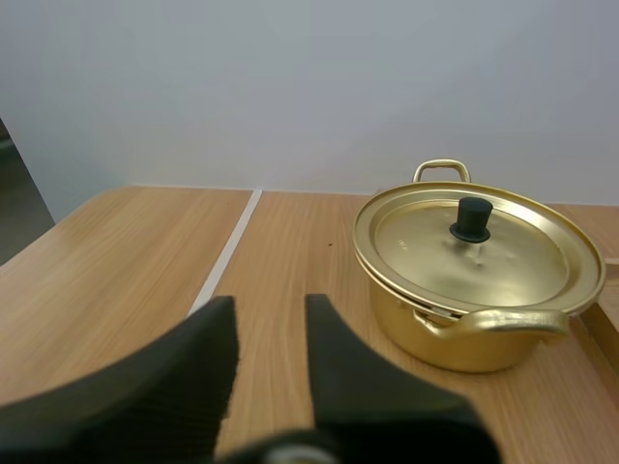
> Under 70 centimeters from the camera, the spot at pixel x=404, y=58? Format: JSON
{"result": true}
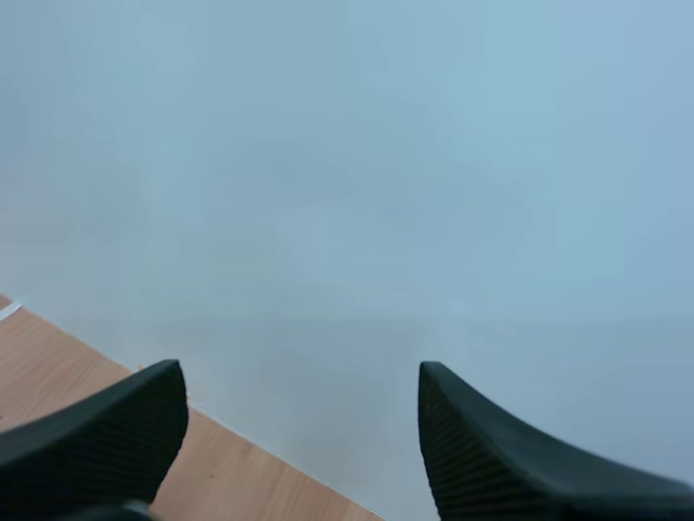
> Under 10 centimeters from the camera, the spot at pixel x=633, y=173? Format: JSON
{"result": false}
